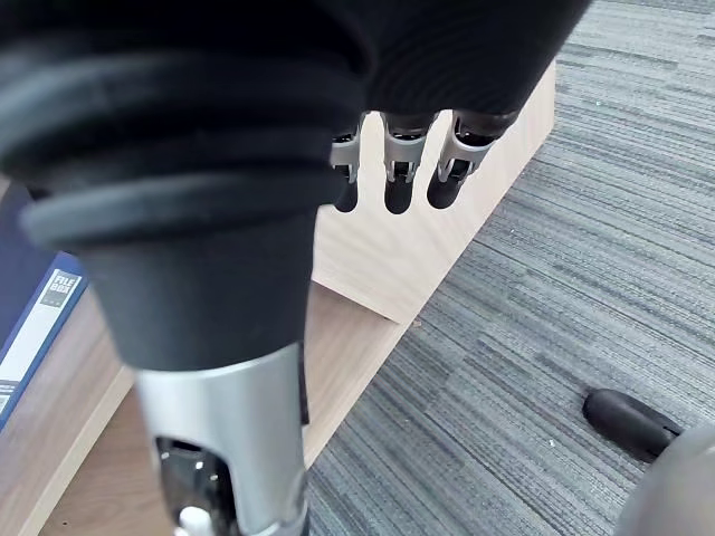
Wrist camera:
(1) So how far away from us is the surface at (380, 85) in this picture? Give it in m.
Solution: 0.068 m.
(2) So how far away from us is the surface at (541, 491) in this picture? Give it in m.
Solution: 0.513 m.
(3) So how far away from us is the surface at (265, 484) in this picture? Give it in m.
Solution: 0.064 m.
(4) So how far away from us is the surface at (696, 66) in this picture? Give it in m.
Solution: 0.565 m.
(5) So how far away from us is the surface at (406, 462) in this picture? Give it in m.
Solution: 0.618 m.
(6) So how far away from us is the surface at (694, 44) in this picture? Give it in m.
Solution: 0.576 m.
